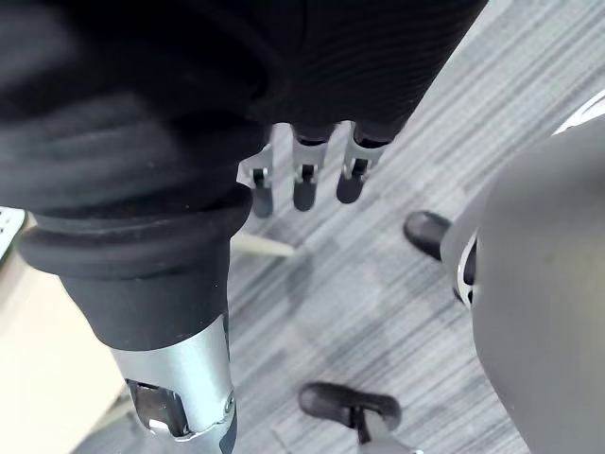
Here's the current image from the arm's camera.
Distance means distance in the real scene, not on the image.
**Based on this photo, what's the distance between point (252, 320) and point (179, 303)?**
61.5 cm.

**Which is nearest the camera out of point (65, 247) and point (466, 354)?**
Point (65, 247).

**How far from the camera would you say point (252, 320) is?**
65.2 cm.

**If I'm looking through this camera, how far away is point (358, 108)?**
8.0 cm.

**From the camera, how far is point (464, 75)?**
57.7 cm.

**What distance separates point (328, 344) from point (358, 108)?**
59.4 cm.

